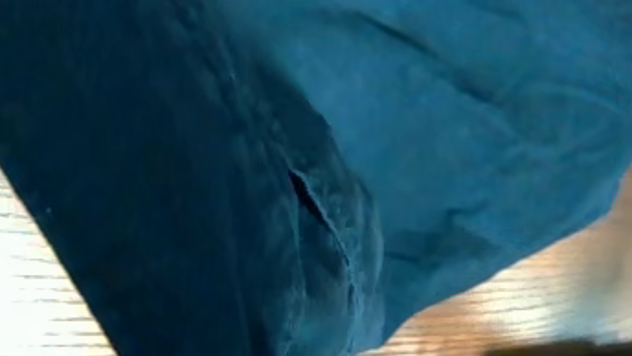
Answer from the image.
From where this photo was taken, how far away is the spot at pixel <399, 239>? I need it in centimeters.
32
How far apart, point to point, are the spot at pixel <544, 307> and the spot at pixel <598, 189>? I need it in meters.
0.11
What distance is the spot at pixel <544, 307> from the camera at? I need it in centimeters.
47
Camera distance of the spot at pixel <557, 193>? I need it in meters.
0.38
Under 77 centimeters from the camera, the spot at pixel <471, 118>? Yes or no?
Yes
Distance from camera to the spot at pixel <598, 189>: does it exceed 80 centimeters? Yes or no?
No
